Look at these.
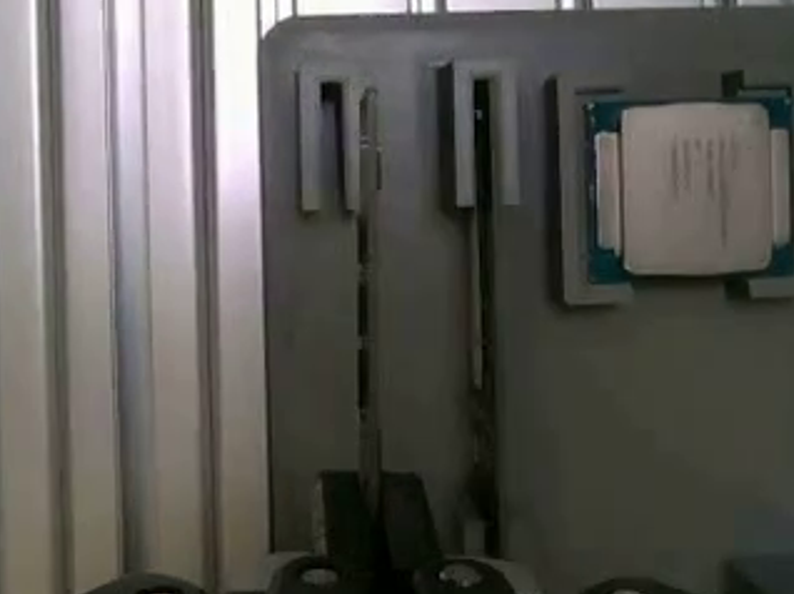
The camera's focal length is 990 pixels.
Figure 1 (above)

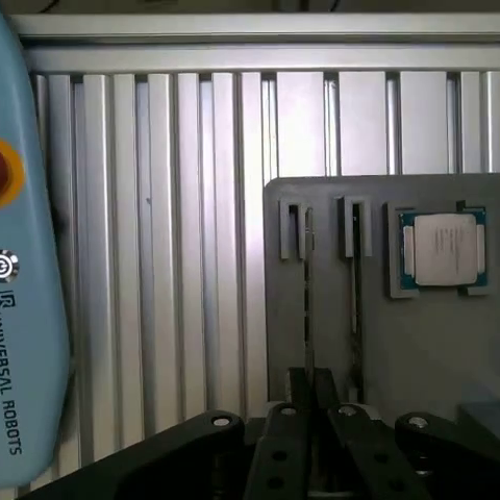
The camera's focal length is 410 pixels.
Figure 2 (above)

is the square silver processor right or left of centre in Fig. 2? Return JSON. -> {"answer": "right"}
